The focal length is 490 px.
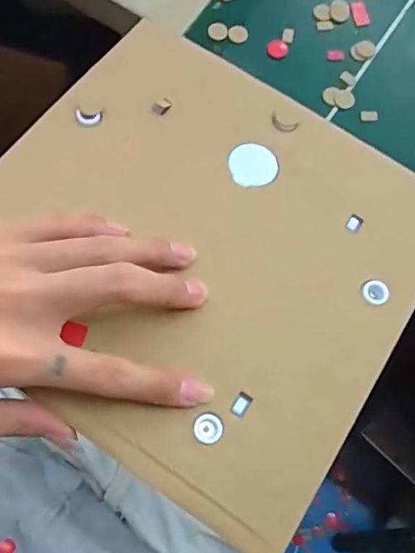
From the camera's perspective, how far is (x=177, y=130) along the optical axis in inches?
11.03

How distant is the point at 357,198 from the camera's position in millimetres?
277

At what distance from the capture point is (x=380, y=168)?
28.6 cm

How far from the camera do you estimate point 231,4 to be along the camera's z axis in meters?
0.371

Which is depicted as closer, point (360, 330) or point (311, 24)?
point (360, 330)

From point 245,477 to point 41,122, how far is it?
0.212 metres

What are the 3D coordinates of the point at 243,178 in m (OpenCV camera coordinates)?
(0.019, -0.052, 0.270)

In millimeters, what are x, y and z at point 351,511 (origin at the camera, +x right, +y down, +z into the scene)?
(288, 473, 964)

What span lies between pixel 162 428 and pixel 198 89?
0.192 metres

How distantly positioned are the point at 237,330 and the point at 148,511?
0.808ft

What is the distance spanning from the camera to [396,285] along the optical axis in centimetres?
25.8

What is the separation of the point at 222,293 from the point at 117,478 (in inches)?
9.73

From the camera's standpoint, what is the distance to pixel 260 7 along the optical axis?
1.217 ft

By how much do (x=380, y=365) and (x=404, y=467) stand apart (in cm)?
76.0

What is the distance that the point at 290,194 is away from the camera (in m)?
0.271

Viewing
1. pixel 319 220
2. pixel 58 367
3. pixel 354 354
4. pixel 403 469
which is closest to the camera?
pixel 58 367

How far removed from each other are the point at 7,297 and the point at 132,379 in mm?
60

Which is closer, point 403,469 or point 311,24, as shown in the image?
point 311,24

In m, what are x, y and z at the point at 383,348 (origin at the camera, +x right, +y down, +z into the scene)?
(0.085, 0.036, 0.242)

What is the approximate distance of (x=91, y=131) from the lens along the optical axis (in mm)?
273

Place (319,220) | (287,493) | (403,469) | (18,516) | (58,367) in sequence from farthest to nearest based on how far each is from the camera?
(403,469) → (18,516) → (319,220) → (287,493) → (58,367)

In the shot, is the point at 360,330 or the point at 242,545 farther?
the point at 360,330

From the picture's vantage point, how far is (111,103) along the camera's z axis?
27.8 centimetres
